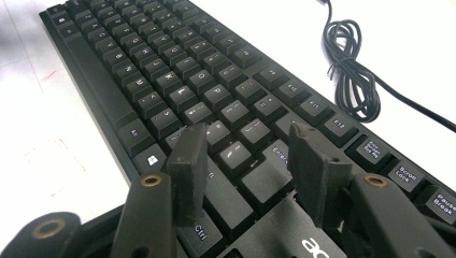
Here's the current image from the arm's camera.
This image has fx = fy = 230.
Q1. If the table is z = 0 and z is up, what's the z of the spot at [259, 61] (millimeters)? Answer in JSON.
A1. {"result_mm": 20}

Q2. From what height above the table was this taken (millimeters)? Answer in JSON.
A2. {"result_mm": 137}

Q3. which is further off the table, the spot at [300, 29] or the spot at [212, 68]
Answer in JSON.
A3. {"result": "spot at [212, 68]"}

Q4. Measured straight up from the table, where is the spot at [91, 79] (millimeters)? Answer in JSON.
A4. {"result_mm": 17}

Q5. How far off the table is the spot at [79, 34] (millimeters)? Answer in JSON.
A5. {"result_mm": 18}

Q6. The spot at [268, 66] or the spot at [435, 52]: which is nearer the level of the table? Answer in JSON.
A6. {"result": "spot at [435, 52]"}

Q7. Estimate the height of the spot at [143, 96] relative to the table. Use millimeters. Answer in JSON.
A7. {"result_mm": 17}

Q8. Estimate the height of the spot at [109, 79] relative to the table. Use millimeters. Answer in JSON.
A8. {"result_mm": 18}

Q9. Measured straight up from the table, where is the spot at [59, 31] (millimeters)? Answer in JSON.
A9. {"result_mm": 17}

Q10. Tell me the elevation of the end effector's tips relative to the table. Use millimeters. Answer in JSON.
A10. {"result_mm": 41}

